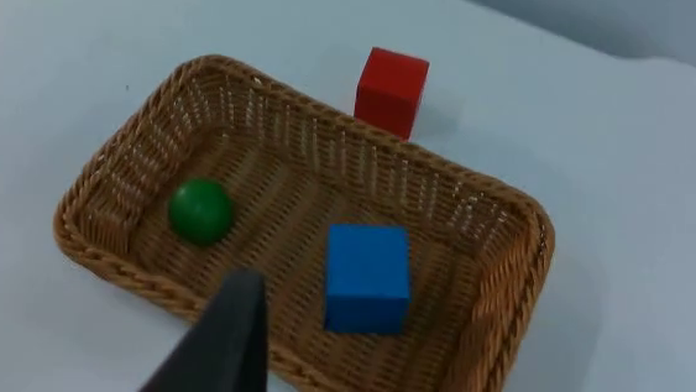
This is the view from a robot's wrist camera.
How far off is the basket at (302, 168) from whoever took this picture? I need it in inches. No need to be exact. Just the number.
23
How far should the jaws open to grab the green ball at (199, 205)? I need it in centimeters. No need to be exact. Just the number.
5
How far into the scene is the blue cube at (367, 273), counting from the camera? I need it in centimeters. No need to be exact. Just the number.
47
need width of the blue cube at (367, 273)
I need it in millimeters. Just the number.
51
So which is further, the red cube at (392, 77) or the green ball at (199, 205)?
red cube
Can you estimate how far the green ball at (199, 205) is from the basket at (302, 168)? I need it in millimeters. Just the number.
98
